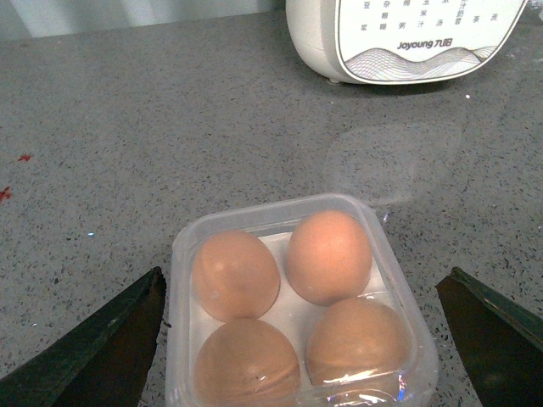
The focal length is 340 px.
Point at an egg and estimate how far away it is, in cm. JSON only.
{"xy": [328, 249], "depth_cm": 14.9}
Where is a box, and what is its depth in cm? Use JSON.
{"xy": [253, 218], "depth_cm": 15.9}
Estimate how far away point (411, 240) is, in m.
0.22
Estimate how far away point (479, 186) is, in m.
0.25
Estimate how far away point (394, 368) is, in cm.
11.6
